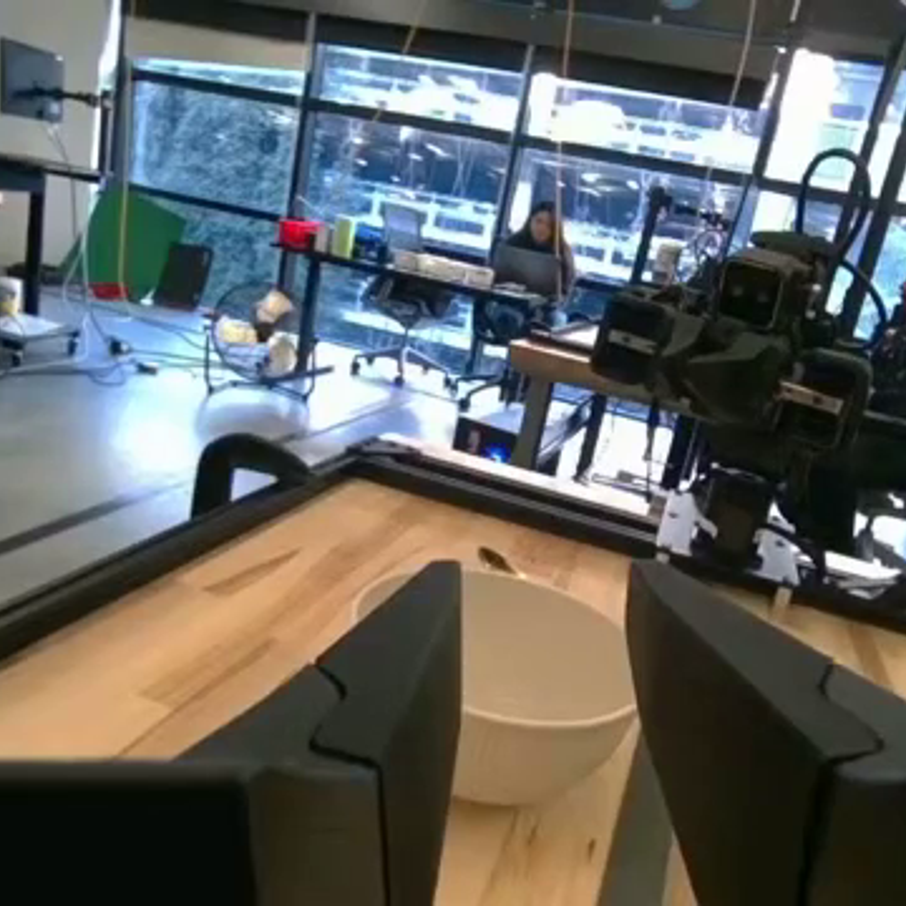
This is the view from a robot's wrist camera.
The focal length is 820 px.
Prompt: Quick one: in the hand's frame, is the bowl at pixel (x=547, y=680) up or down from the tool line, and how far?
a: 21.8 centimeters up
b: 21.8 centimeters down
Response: b

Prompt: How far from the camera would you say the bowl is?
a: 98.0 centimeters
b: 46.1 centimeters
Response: b

